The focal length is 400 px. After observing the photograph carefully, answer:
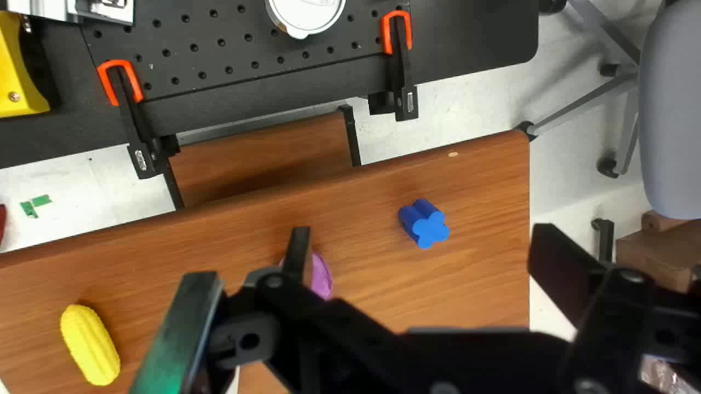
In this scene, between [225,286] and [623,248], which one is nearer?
[225,286]

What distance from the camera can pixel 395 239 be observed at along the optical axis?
44.6cm

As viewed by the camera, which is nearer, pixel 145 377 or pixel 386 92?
pixel 145 377

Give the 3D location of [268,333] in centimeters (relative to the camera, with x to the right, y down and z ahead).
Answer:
(-2.4, 3.8, 11.4)

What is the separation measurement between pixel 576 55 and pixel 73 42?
132.2 centimetres

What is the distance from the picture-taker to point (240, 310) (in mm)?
112

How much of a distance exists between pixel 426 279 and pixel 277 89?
271 mm

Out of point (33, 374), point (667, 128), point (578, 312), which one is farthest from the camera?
point (667, 128)

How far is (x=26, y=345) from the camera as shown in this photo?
38.9cm

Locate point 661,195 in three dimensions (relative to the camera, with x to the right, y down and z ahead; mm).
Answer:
(626, -7, 816)

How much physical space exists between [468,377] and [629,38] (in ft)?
4.962

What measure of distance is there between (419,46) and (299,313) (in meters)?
0.368

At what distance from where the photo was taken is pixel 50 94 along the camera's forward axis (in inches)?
13.43

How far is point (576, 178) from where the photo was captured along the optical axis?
1389 mm

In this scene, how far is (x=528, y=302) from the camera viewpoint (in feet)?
1.721

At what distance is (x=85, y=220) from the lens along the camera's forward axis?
106.3 cm

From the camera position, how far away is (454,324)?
0.509 meters

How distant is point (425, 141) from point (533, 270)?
1080mm

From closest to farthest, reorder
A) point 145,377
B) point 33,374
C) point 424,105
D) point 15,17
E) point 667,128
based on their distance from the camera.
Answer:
point 145,377 → point 15,17 → point 33,374 → point 667,128 → point 424,105

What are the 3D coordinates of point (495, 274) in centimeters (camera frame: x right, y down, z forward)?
(17.6, 9.3, 49.5)

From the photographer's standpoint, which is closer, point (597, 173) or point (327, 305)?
point (327, 305)

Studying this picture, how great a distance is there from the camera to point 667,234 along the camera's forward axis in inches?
58.04

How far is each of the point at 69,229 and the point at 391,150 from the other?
898 millimetres
